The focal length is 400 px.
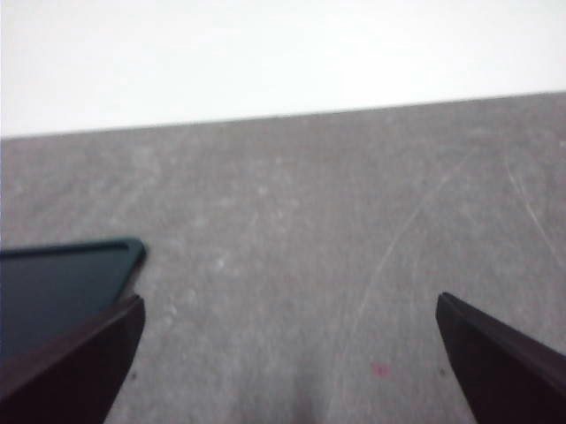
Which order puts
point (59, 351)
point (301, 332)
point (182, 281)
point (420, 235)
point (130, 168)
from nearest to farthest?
point (59, 351), point (301, 332), point (182, 281), point (420, 235), point (130, 168)

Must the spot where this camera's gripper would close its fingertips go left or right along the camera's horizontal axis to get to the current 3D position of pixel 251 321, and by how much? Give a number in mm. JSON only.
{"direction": "left", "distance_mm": 30}

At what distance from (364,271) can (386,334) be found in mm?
68

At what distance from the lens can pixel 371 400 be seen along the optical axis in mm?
234

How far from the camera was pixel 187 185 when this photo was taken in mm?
508

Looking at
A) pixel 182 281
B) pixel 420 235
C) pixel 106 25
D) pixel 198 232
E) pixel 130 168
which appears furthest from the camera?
pixel 106 25

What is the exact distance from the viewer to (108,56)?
666 mm

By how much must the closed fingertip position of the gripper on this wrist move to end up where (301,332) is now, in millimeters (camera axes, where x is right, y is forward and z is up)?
(7, 159, -57)

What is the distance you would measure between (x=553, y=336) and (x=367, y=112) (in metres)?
0.51

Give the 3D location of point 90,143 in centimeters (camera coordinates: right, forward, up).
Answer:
(-33.8, 67.9, 11.4)

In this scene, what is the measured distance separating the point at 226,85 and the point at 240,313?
19.33 inches

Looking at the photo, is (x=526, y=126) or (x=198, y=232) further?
(x=526, y=126)

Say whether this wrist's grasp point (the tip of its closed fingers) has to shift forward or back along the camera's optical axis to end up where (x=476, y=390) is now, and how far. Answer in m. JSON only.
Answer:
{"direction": "back", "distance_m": 0.022}

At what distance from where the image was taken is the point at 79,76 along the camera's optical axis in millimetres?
682

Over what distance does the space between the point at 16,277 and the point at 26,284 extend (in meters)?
0.02

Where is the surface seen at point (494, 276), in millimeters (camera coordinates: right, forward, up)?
(161, 316, -52)

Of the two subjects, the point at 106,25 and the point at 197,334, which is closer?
the point at 197,334

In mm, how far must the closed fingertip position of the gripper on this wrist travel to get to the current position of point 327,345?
162

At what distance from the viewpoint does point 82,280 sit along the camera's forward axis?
13.73 inches

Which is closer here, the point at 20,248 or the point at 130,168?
the point at 20,248

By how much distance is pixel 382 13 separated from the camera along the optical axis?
2.074ft

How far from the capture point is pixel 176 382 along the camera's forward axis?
256 millimetres

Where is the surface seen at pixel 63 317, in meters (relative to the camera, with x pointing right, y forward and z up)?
(-0.176, 0.310, -0.083)

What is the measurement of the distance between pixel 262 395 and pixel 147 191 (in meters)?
0.34

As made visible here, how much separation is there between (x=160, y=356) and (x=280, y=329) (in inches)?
3.32

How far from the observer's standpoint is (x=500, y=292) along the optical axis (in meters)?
0.30

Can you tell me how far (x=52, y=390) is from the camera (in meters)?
0.08
